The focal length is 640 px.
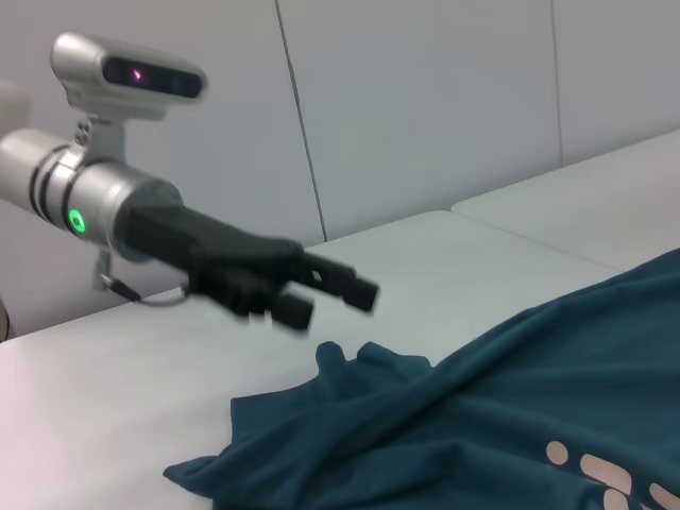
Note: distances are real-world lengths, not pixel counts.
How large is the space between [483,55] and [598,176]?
0.23m

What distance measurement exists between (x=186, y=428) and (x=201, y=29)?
1.586ft

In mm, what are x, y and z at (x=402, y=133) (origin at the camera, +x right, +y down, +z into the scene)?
(78, -174, 901)

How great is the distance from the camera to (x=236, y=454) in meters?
0.43

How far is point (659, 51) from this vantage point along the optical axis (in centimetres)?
100.1

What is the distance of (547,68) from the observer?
3.102 feet

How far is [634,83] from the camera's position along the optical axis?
3.296 feet

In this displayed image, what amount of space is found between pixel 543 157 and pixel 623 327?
0.53 meters

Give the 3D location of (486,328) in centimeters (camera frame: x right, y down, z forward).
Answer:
(12.3, 6.3, 56.7)

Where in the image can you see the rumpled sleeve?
(351,367)

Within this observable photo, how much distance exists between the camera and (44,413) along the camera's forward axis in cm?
58.5

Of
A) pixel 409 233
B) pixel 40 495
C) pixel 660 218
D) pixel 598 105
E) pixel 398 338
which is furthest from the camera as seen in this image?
pixel 598 105

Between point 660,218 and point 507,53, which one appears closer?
point 660,218

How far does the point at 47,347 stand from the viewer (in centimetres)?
72.9

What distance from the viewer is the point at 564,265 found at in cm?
65.9

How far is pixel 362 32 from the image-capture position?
83.7 centimetres

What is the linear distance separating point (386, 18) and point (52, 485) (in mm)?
657
